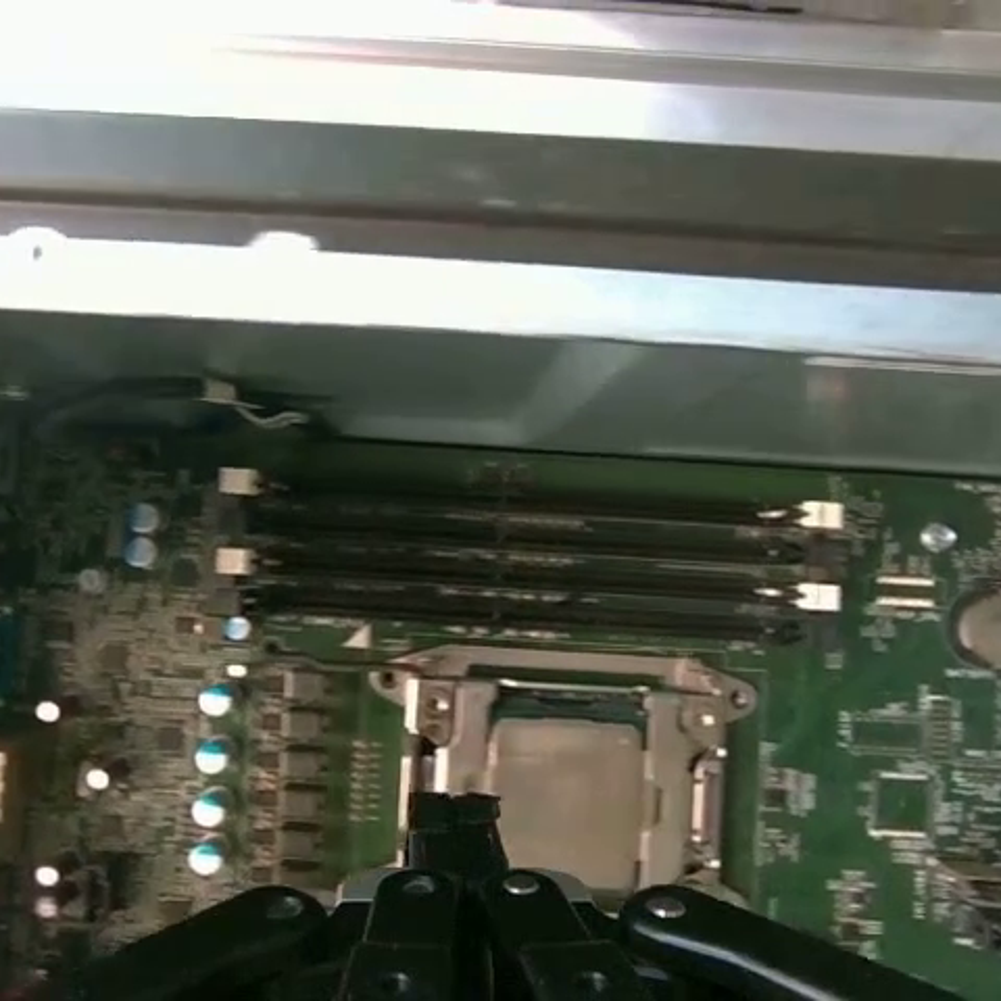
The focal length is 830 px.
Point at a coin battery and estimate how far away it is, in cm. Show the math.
Position in the image: (997, 620)
Endpoints: (994, 584), (994, 670)
Apparent size = 670 - 584 = 86 px
Physical size ≈ 2.2 cm
Distance from the camera = focal length × physical size / apparent size = 830 × 2.2 / 86 = 21.2 cm
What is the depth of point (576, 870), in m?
0.212
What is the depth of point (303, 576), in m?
0.222
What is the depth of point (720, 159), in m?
0.074
